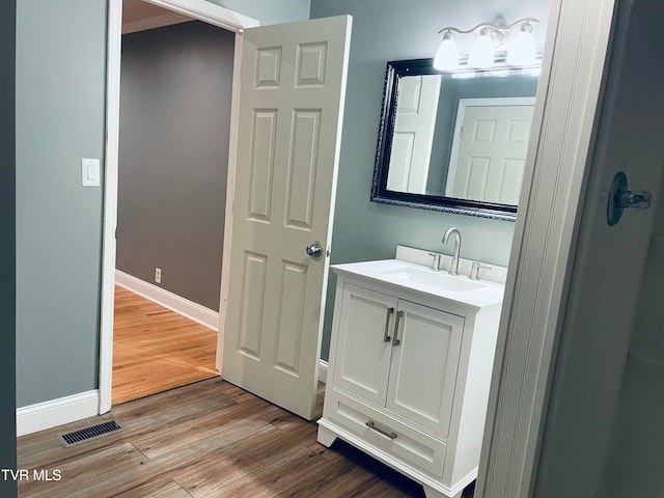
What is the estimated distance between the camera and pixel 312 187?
2467mm

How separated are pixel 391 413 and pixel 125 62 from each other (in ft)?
13.0

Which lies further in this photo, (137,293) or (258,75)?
(137,293)

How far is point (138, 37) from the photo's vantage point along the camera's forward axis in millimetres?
4262

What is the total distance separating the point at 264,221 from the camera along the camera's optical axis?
2.69 metres

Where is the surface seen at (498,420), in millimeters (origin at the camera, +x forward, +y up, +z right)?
(886, -308, 299)

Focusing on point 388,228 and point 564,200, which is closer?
point 564,200

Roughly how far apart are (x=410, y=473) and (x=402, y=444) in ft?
0.38

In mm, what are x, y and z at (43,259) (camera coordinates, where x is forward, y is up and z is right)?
(2170, -48, -1270)

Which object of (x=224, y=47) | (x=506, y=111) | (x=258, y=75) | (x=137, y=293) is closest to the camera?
(x=506, y=111)

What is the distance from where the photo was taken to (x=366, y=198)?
110 inches

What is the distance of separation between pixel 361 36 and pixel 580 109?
7.26 ft

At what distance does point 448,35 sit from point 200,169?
7.15 ft

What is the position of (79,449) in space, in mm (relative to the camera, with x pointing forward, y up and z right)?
(2150, -874, -1100)

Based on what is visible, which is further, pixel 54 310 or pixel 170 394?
pixel 170 394

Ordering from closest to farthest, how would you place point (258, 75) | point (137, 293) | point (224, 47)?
point (258, 75)
point (224, 47)
point (137, 293)

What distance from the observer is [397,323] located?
2.04 metres

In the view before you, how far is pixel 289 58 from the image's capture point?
8.15 ft

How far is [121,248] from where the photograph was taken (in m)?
4.68

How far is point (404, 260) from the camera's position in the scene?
2.61m

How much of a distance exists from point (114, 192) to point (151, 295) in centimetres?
217

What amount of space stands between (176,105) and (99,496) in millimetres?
2986

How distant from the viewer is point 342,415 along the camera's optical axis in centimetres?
228
